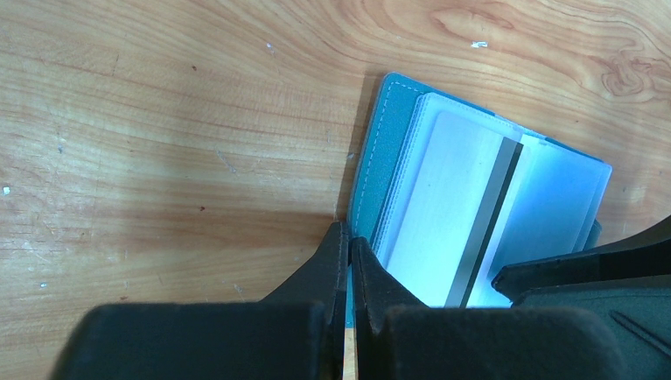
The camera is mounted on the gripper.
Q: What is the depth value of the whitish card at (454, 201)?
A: 16.1cm
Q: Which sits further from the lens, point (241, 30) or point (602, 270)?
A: Point (602, 270)
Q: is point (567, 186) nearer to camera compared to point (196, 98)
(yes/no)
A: No
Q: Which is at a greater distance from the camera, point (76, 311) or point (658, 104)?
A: Point (658, 104)
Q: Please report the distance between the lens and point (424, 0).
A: 15.2cm
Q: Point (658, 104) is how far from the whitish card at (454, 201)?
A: 19.4cm
